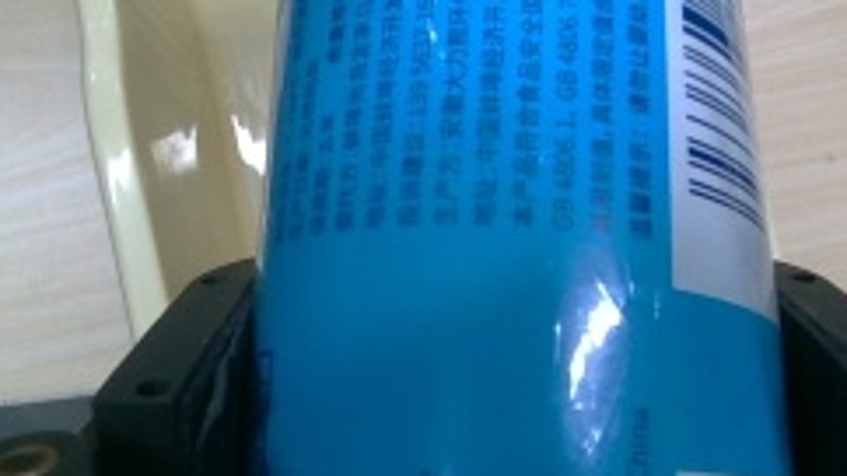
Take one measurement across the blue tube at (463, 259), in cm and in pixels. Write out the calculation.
True span ≈ 5.3 cm
Opposite edges: (264, 259), (768, 259)
Span in pixels = 768 − 264 = 504 px
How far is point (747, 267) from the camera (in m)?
0.077
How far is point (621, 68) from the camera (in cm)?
7.4
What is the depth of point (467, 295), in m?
0.068
